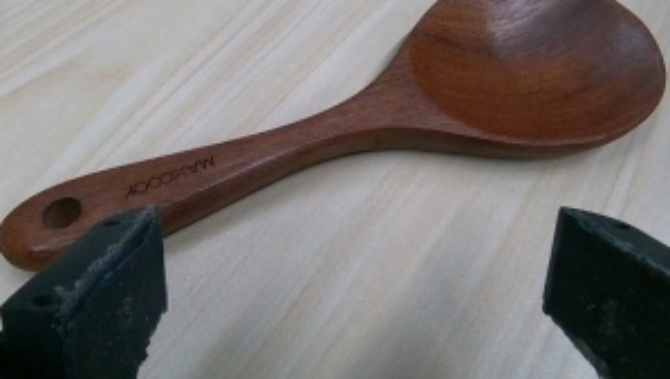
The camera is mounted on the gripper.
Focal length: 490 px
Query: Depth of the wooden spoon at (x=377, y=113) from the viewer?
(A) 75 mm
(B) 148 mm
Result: B
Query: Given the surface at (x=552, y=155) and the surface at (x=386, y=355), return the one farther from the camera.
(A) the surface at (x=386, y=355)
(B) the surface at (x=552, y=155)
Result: B
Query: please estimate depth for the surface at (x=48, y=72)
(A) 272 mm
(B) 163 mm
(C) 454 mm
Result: B
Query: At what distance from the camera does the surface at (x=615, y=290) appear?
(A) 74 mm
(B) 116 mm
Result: A
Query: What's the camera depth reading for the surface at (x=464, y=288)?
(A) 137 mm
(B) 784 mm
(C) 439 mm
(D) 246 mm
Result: A
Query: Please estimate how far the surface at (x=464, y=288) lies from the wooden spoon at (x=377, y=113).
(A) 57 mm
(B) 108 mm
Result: A
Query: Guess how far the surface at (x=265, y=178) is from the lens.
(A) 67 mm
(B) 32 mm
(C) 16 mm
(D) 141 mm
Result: D
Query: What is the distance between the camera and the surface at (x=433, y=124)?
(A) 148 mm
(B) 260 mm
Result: A
